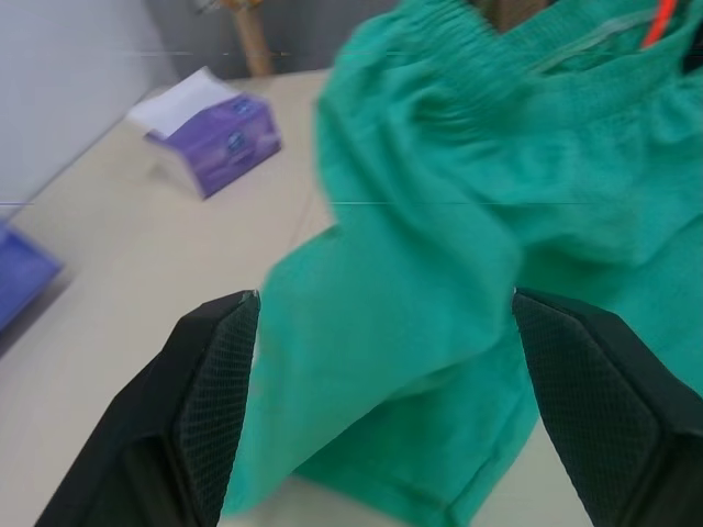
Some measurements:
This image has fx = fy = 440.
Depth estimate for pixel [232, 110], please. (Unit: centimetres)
47.4 cm.
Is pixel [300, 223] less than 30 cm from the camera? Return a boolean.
False
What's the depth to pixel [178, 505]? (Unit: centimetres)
6.3 cm.
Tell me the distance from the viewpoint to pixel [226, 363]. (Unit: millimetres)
80 mm.
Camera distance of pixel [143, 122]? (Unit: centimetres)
45.9 cm.
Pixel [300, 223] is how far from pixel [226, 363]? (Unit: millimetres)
333 mm.
